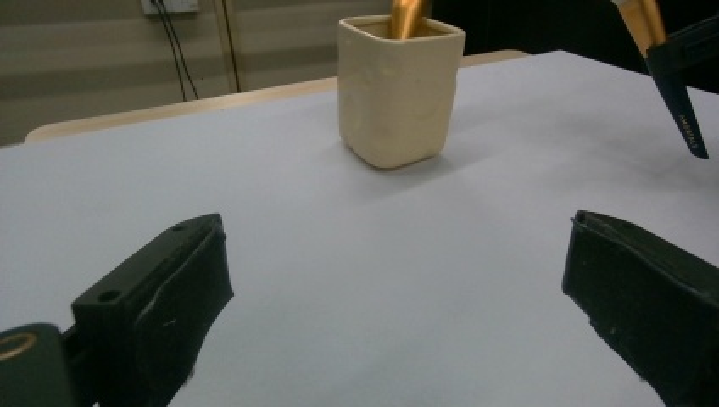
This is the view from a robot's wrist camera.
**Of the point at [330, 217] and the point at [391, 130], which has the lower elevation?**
point at [330, 217]

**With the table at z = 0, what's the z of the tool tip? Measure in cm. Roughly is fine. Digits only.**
10

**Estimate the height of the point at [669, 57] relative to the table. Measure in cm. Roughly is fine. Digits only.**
10

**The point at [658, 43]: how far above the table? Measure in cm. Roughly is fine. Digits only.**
11

